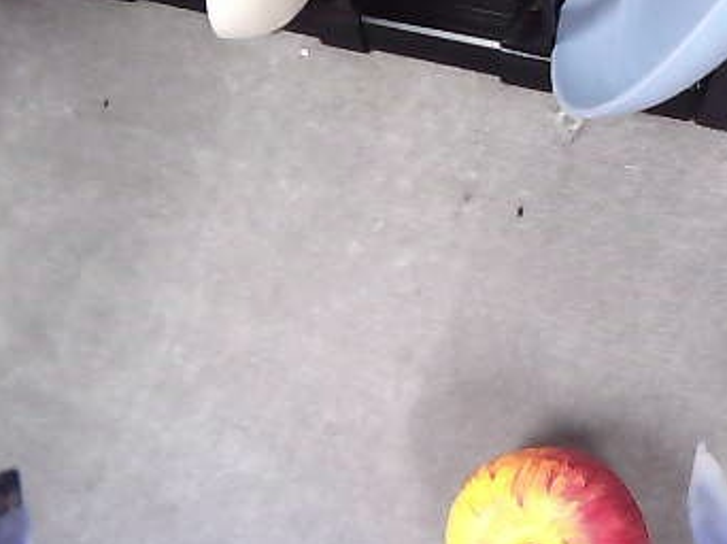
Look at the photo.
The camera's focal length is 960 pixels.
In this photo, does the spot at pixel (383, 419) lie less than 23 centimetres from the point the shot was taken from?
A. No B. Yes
A
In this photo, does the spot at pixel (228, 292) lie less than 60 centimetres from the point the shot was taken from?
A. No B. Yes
B
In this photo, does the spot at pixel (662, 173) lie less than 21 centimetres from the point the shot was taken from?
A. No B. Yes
A
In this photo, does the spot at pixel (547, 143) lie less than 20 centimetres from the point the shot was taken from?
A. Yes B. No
B
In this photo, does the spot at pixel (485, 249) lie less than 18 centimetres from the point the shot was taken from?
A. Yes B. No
B
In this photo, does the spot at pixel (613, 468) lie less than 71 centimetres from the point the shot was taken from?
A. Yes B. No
A
